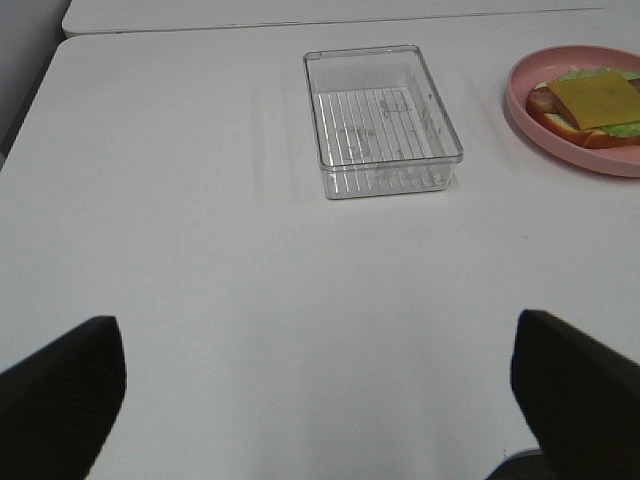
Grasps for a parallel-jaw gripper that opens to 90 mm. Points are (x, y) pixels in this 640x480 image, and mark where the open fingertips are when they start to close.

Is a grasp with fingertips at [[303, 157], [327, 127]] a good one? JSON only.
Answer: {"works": false, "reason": "off_balance"}

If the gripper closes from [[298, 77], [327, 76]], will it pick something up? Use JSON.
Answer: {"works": false, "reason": "finger_hits_object"}

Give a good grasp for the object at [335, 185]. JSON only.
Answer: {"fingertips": [[406, 115], [454, 115]]}

